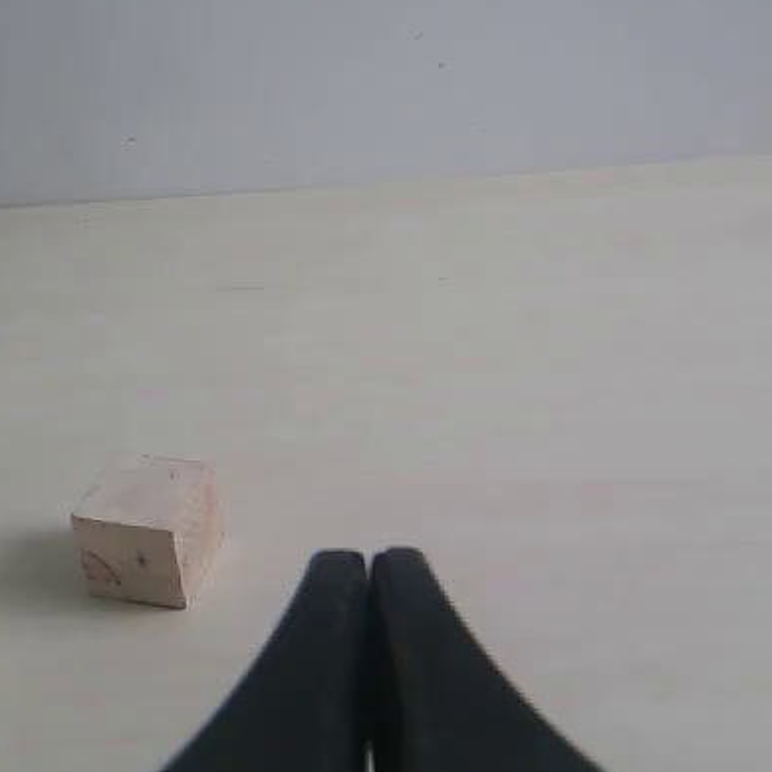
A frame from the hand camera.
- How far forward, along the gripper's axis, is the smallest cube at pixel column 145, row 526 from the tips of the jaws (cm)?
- ~20 cm
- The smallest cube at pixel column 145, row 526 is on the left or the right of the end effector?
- left
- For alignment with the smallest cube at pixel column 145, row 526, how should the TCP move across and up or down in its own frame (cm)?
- left: 7 cm, then down: 10 cm
